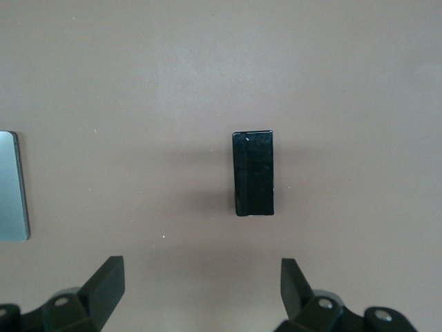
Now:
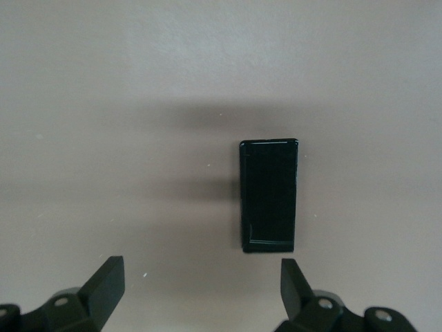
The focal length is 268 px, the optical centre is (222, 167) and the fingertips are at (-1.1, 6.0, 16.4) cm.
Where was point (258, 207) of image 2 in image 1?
[246, 179]
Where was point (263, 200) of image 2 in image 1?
[250, 174]
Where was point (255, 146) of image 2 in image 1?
[242, 135]
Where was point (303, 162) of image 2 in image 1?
[277, 147]
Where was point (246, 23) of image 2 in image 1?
[235, 54]
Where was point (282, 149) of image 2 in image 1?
[262, 137]
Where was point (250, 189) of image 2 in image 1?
[240, 166]
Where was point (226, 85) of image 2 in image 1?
[222, 94]
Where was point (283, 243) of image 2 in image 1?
[266, 208]
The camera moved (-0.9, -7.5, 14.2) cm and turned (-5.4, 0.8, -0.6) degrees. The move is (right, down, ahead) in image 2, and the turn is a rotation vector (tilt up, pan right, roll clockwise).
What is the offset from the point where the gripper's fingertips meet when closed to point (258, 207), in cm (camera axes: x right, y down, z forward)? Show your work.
Match in image 1: (246, 179)
Lens distortion: small
Without the rotation = (246, 179) rotated by (5.4, -0.8, 0.6) degrees = (242, 154)
Disparity in y = 154 − 207 = -53 px
Pixels from centre = 154 − 167 = -13 px
Depth = (focal length × move down − pixels from centre × move ahead) / disparity = (268 × (-7.5) − (-13) × 14.2) / (-53) = (-2010 − (-184.6)) / (-53) = -1825.4 / (-53) = 34.4 cm
Right of the camera = (x − centre x) × depth / focal length = (258 − 222) × 34.4 / 268 = 4.6 cm
Down from the camera = (y − centre y) × depth / focal length = (207 − 167) × 34.4 / 268 = 5.1 cm
From the fingertips = (right, down, depth) − fingertips = (4.6, 5.1, 34.4) − (-1.1, 6.0, 16.4) = (5.7, -0.9, 18.0) cm
Would closing now pinch that exact spot? no
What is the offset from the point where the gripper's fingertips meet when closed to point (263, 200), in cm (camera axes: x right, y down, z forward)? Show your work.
Match in image 1: (250, 174)
Lens distortion: small
Without the rotation = (250, 174) rotated by (5.4, -0.8, 0.6) degrees = (246, 149)
Disparity in y = 149 − 200 = -51 px
Pixels from centre = 149 − 167 = -18 px
Depth = (focal length × move down − pixels from centre × move ahead) / disparity = (268 × (-7.5) − (-18) × 14.2) / (-51) = (-2010 − (-255.6)) / (-51) = -1754.4 / (-51) = 34.4 cm
Right of the camera = (x − centre x) × depth / focal length = (263 − 222) × 34.4 / 268 = 5.3 cm
Down from the camera = (y − centre y) × depth / focal length = (200 − 167) × 34.4 / 268 = 4.2 cm
From the fingertips = (right, down, depth) − fingertips = (5.3, 4.2, 34.4) − (-1.1, 6.0, 16.4) = (6.4, -1.8, 18.0) cm
Would closing now pinch that exact spot? no
